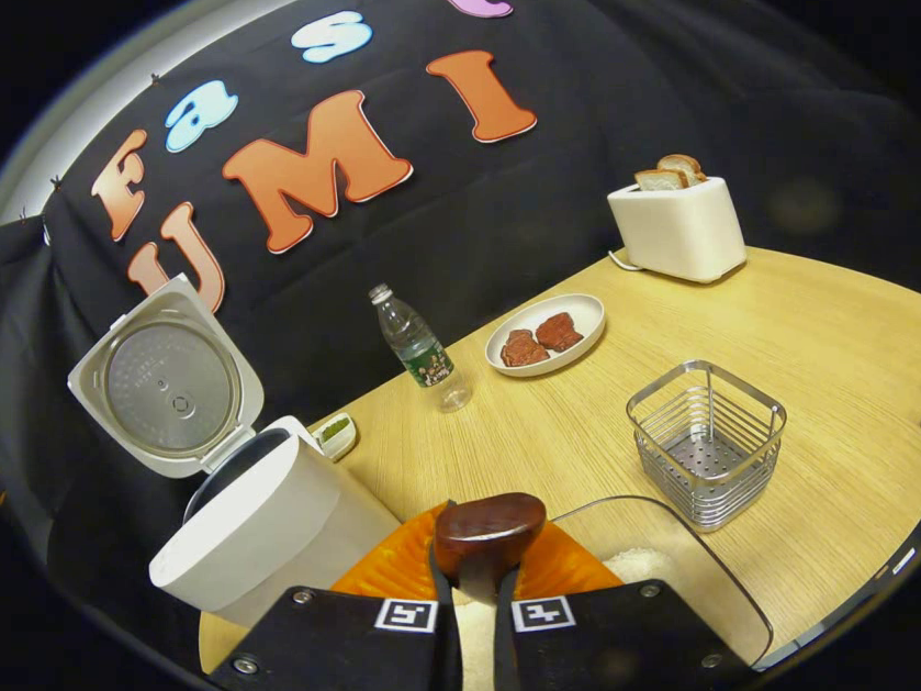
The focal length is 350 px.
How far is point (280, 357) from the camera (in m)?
0.759
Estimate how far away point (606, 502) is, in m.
0.248
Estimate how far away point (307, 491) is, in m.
0.175
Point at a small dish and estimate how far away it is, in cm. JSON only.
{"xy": [582, 304], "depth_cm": 55.4}
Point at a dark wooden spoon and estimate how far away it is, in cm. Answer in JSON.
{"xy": [490, 526], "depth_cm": 7.9}
